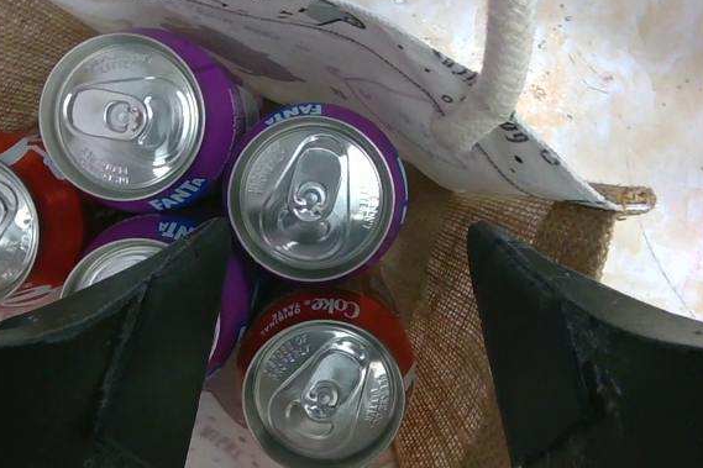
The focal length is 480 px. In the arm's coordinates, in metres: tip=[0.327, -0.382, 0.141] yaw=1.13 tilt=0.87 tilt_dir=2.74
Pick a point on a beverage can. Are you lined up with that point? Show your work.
Beverage can: pixel (130, 242)
Where the gripper would land if it went straight down: (350, 231)
Gap right in the image ≈ -0.072 m
Gap up in the image ≈ -0.004 m
Image right, in the arm's axes = (cos(yaw), sin(yaw)) = (cos(1.13), sin(1.13)) = (0.427, 0.904)
Image up, in the arm's axes = (-sin(yaw), cos(yaw)) = (-0.904, 0.427)
Move = gap right × image right + gap up × image up = -0.072 × (0.427, 0.904) + (-0.004) × (-0.904, 0.427) = (-0.027, -0.067) m
Goal = tip + move = (0.327, -0.382) + (-0.027, -0.067) = (0.300, -0.449) m
Length of the move = √((-0.027)² + (-0.067)²) = 0.072 m
Lined up (within 0.02 m)? 0.072 ≥ 0.02, so no
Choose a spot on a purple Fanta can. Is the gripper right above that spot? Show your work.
Purple Fanta can: pixel (316, 193)
Where the gripper would land if it went straight down: (350, 231)
Gap right in the image ≈ -0.010 m
Gap up in the image ≈ 0.013 m
Image right, in the arm's axes = (cos(yaw), sin(yaw)) = (cos(1.13), sin(1.13)) = (0.427, 0.904)
Image up, in the arm's axes = (-sin(yaw), cos(yaw)) = (-0.904, 0.427)
Move = gap right × image right + gap up × image up = -0.010 × (0.427, 0.904) + 0.013 × (-0.904, 0.427) = (-0.016, -0.003) m
Goal = tip + move = (0.327, -0.382) + (-0.016, -0.003) = (0.311, -0.385) m
Length of the move = √((-0.016)² + (-0.003)²) = 0.016 m
Lined up (within 0.02 m)? 0.016 < 0.02, so yes
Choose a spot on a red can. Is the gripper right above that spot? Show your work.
Red can: pixel (324, 356)
Where the gripper would land if it went straight down: (350, 231)
Gap right in the image ≈ -0.009 m
Gap up in the image ≈ -0.041 m
Image right, in the arm's axes = (cos(yaw), sin(yaw)) = (cos(1.13), sin(1.13)) = (0.427, 0.904)
Image up, in the arm's axes = (-sin(yaw), cos(yaw)) = (-0.904, 0.427)
Move = gap right × image right + gap up × image up = -0.009 × (0.427, 0.904) + (-0.041) × (-0.904, 0.427) = (0.033, -0.026) m
Goal = tip + move = (0.327, -0.382) + (0.033, -0.026) = (0.360, -0.408) m
Length of the move = √(0.033² + (-0.026)²) = 0.042 m
Lined up (within 0.02 m)? 0.042 ≥ 0.02, so no
